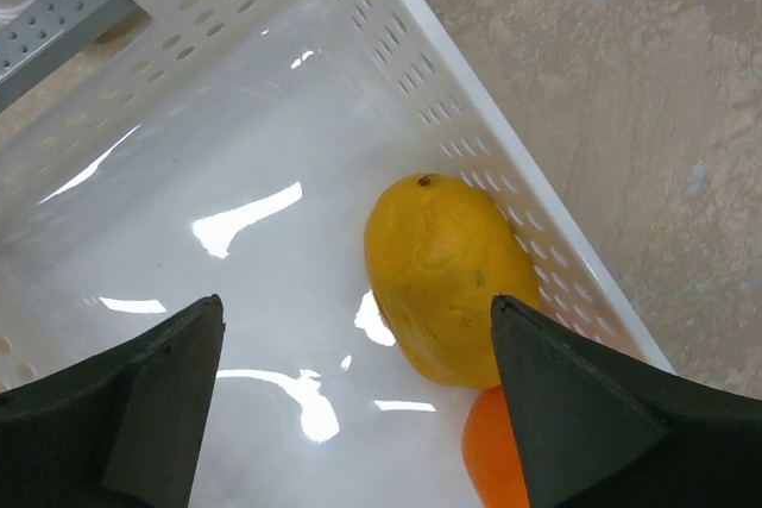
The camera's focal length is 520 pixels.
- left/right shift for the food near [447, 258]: Right 3.0cm
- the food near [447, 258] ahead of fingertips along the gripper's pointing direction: 2.8cm
